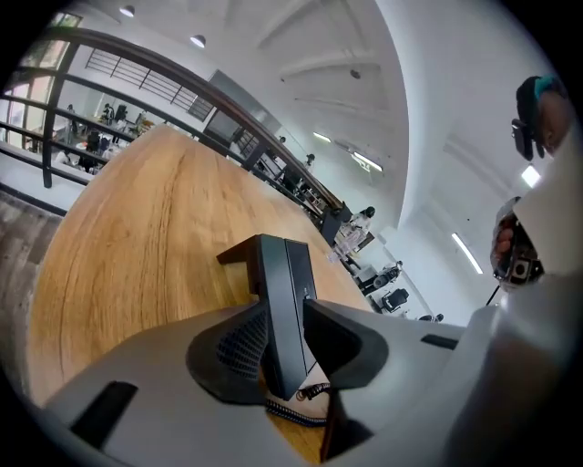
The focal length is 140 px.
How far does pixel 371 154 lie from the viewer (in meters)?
3.833

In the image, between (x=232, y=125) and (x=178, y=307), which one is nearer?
(x=178, y=307)

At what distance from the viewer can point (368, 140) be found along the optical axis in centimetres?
344.7

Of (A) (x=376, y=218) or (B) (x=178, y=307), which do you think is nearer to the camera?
(B) (x=178, y=307)

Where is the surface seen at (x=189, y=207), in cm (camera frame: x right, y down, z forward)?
(-18.4, -5.0, 22.1)

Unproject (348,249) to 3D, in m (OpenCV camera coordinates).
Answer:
(0.281, 0.072, 0.629)

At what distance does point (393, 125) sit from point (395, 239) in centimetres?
334.8

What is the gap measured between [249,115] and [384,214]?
5.172 m

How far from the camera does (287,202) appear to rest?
34.44 inches

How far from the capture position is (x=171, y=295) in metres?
0.114

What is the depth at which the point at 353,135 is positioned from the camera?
3794 mm

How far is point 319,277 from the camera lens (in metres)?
0.437

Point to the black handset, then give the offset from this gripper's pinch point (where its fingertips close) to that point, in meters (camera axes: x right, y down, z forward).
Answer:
[281, 292], offset (-0.017, 0.008, 0.030)

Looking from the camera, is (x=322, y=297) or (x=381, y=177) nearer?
(x=322, y=297)

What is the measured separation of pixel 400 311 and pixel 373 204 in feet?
12.210

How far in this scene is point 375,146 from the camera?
337.4 centimetres

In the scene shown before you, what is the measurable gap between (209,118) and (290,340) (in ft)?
18.064

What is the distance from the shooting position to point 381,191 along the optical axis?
179.85 inches

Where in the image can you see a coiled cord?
[298, 416]
